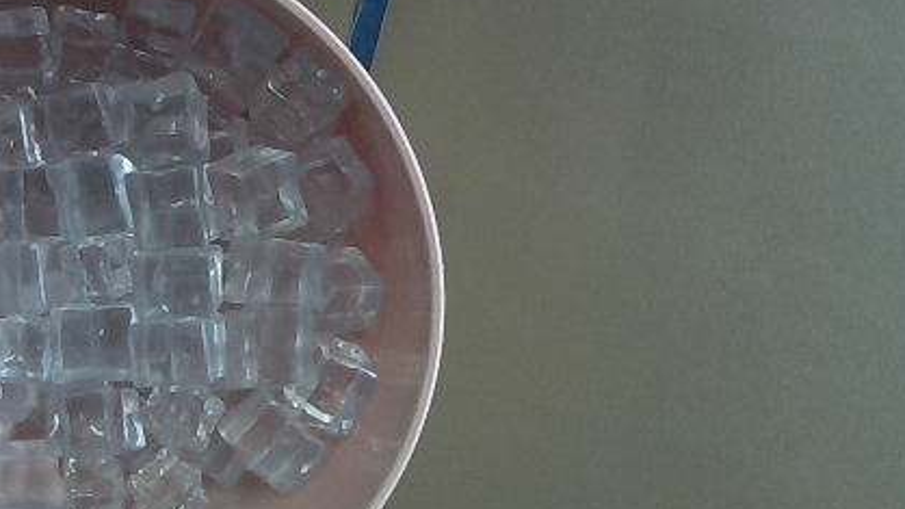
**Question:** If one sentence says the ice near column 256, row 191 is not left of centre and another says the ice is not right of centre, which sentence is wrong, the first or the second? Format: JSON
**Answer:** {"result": "the first"}

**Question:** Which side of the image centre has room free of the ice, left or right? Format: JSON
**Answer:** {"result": "right"}

